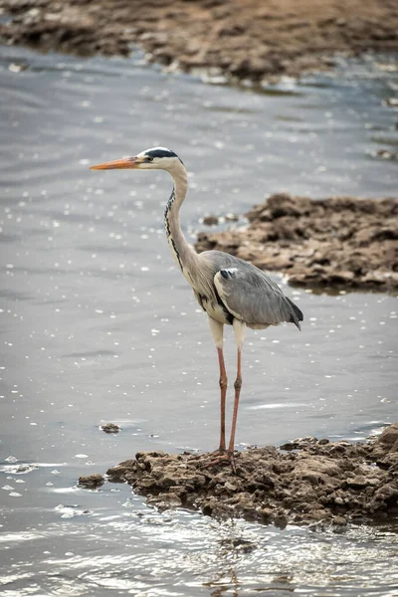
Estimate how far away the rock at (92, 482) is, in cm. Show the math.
Opposite edges: (77, 484), (104, 479)
Actual size ≈ 19.2 cm
Size in pixels = √((104 − 77)² + (484 − 479)²) = 27 px
Focal length ≈ 2350 px
Distance from the camera = focal length × actual size ÷ size in pixels = 2350 × 19.2 ÷ 27 = 1671.1 cm
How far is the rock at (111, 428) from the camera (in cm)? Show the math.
Opposite edges: (100, 428), (120, 428)
Actual size ≈ 15.0 cm
Size in pixels = 120 − 100 = 20 px
Distance from the camera = focal length × actual size ÷ size in pixels = 2350 × 15.0 ÷ 20 = 1762.5 cm
